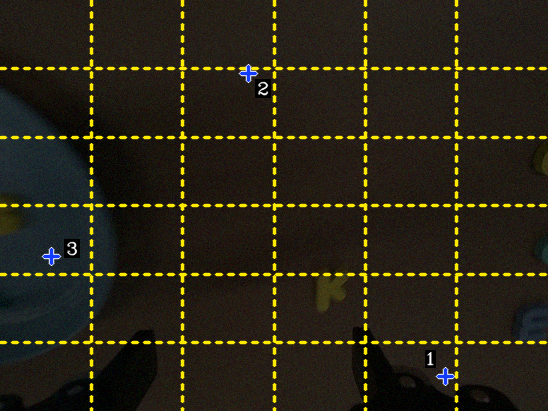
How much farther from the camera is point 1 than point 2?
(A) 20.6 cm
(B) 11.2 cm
(B)
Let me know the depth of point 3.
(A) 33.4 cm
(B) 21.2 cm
(B)
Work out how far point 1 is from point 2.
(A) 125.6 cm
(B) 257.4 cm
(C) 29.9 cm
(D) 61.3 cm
(C)
